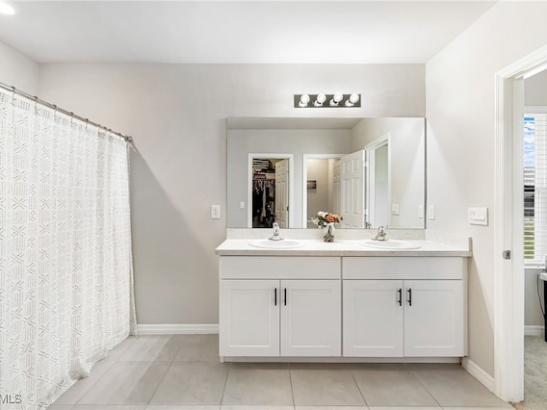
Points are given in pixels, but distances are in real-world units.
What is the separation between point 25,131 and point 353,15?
2053mm

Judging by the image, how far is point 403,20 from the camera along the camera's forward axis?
2278 mm

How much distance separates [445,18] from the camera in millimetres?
2253

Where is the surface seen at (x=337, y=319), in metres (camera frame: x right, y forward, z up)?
(0.44, 2.32, -0.78)

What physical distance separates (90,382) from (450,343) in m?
2.42

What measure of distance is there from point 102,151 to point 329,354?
219cm

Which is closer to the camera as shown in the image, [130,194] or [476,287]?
[476,287]

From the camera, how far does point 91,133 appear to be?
2.31 metres

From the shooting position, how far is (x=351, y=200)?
2922 mm

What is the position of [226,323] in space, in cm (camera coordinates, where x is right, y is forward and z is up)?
(-32, 230, -82)

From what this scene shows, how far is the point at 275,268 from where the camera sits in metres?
2.31

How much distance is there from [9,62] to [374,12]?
279 centimetres

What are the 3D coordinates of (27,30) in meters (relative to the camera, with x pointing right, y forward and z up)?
(-1.77, 2.35, 1.25)

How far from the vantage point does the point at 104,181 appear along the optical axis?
2445 mm

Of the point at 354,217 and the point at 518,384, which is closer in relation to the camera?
the point at 518,384

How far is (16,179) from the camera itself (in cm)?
160

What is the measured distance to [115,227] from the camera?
2619 mm

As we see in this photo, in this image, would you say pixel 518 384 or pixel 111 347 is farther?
pixel 111 347

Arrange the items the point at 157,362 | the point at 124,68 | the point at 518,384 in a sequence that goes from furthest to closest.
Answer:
the point at 124,68, the point at 157,362, the point at 518,384

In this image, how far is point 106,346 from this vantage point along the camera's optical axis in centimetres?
249

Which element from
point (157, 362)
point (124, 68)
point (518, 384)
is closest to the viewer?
point (518, 384)

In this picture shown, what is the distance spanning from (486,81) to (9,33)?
3.33 metres

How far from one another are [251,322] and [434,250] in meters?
1.35
